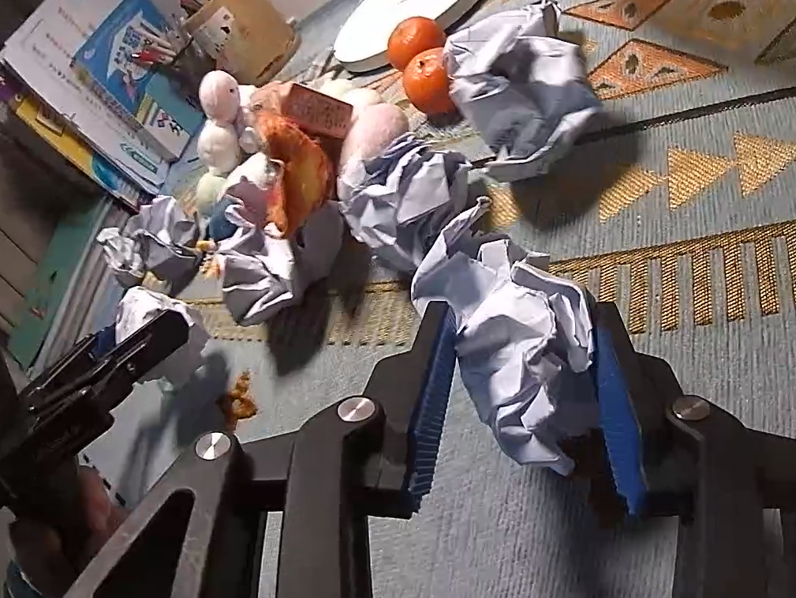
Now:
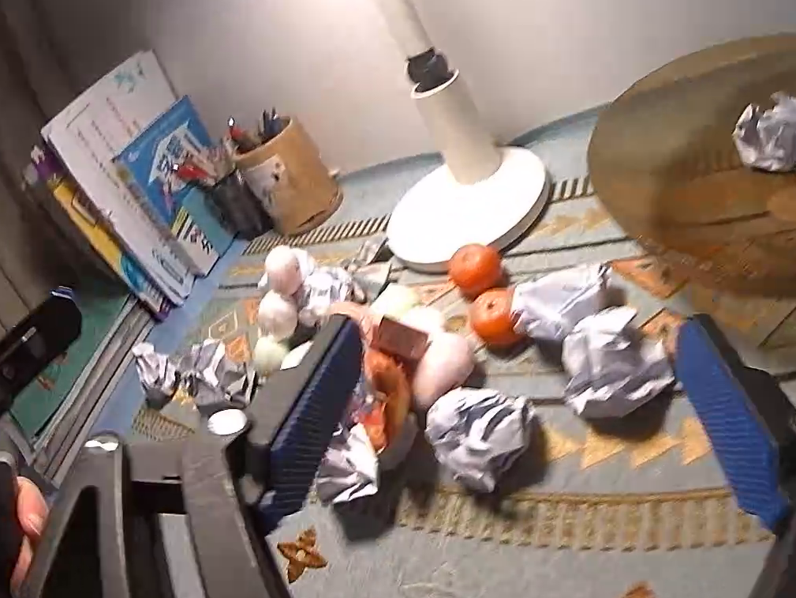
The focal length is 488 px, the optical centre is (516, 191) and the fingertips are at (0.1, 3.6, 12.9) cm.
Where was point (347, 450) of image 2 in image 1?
[264, 254]
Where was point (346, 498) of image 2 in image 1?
[258, 310]
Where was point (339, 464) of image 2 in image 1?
[248, 268]
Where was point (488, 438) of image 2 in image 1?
[404, 194]
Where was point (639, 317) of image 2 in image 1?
[599, 54]
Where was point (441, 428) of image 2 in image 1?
[349, 190]
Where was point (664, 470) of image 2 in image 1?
[644, 218]
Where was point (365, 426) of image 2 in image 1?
[270, 211]
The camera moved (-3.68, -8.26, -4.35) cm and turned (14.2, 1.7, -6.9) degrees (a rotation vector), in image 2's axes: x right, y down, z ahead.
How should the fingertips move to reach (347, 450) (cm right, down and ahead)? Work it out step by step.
In image 1: (264, 254)
Lens distortion: noticeable, but triangulation still works here
Corrected for the turn = (264, 254) rotated by (-14.2, -1.7, 6.9) degrees = (216, 350)
Shift in x = 216 - 347 = -131 px
Pixels from centre = 216 - 516 = -300 px
Depth = (focal length × move right - pixels from centre × move ahead) / shift = (488 × (-3.68) - (-300) × (-4.35)) / (-131) = (-1795.84 - 1305) / (-131) = -3100.84 / (-131) = 23.7 cm
Right of the camera ≈ -9.6 cm
Down from the camera ≈ 14.7 cm
From the fingertips = (right, down, depth) - fingertips = (-9.6, 14.7, 23.7) - (0.1, 3.6, 12.9) = (-9.7, 11.1, 10.8) cm
Between the fingers? no
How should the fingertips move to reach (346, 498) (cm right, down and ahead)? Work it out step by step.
In image 1: (258, 310)
Lens distortion: noticeable, but triangulation still works here
Corrected for the turn = (258, 310) rotated by (-14.2, -1.7, 6.9) degrees = (193, 414)
Shift in x = 193 - 346 = -153 px
Pixels from centre = 193 - 516 = -323 px
Depth = (focal length × move right - pixels from centre × move ahead) / shift = (488 × (-3.68) - (-323) × (-4.35)) / (-153) = (-1795.84 - 1405.05) / (-153) = -3200.89 / (-153) = 20.9 cm
Right of the camera ≈ -9.0 cm
Down from the camera ≈ 16.1 cm
From the fingertips = (right, down, depth) - fingertips = (-9.0, 16.1, 20.9) - (0.1, 3.6, 12.9) = (-9.1, 12.5, 8.0) cm
Between the fingers? no
